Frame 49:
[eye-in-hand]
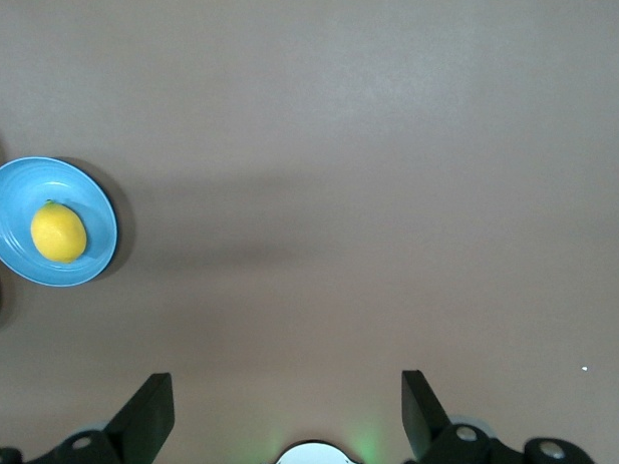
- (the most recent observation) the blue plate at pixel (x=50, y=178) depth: 569 mm
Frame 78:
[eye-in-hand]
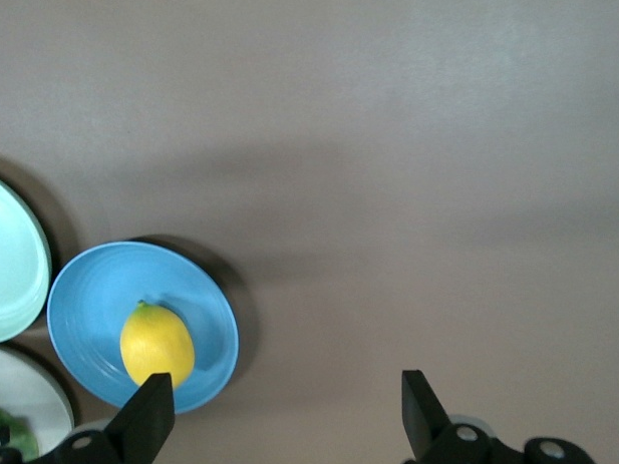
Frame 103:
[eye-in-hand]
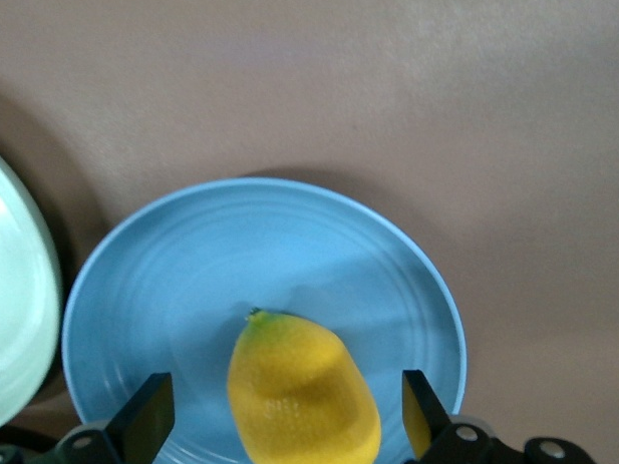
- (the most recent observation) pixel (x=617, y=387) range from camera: 213 mm
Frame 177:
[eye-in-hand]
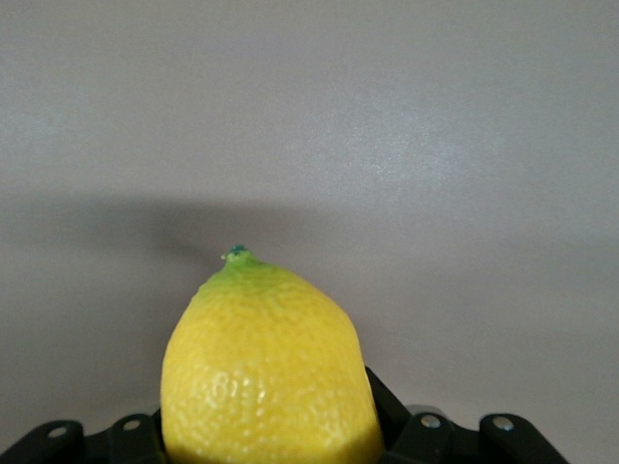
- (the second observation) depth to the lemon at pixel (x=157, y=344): 359 mm
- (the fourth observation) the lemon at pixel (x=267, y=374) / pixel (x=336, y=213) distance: 148 mm
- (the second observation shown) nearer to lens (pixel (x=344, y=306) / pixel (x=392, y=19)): pixel (x=392, y=19)
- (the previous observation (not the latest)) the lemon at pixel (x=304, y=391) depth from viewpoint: 155 mm
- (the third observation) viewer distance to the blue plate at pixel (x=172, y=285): 197 mm
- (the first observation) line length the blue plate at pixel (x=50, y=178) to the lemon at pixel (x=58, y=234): 91 mm
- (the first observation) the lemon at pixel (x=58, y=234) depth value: 541 mm
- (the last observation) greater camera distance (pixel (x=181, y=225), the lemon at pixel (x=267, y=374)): pixel (x=181, y=225)
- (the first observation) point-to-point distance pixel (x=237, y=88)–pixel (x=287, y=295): 320 mm
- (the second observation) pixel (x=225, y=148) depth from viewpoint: 361 mm
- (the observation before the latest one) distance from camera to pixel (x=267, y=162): 190 mm
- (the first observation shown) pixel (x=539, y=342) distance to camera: 643 mm
